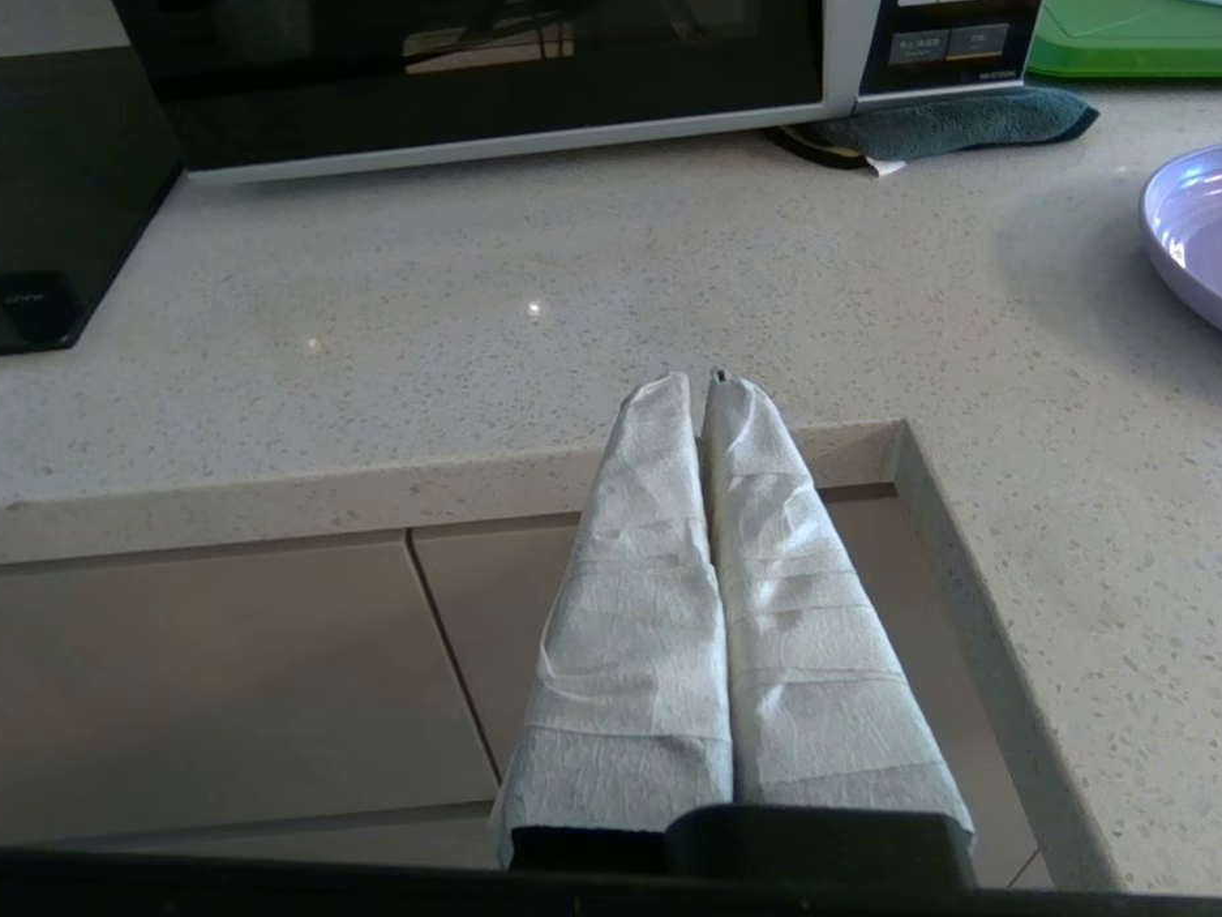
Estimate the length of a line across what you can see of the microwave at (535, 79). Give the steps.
True span ~ 47.3 cm
Edge pixels: (149, 79), (1020, 79)
Span in the image = 1020 - 149 = 871 px
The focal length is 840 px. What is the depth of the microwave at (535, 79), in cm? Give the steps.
Distance from the camera = focal length * true span / span in the image = 840 * 47.3 / 871 = 45.6 cm
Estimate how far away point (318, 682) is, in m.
0.428
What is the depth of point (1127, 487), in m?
0.305
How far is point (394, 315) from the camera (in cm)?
41.3
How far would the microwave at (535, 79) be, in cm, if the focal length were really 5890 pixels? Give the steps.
Distance from the camera = focal length * true span / span in the image = 5890 * 47.3 / 871 = 319.9 cm
